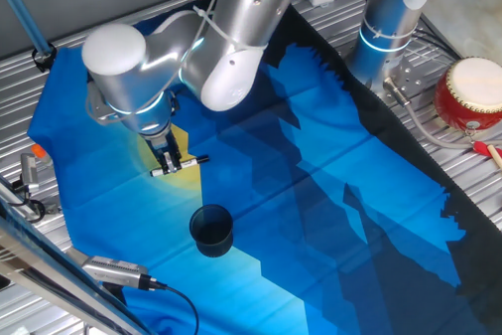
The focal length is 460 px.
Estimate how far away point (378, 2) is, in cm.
99.5
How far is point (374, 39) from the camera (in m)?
1.067
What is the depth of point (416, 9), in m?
0.978
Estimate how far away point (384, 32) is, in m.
1.035
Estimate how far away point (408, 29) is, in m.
1.029
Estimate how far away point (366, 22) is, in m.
1.060
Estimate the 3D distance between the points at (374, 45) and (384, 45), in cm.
2.4
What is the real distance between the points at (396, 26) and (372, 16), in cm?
5.8
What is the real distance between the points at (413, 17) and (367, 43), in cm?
12.7
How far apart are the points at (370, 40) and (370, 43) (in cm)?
1.0
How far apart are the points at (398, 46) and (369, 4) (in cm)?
12.1
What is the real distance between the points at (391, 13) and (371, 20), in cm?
6.0
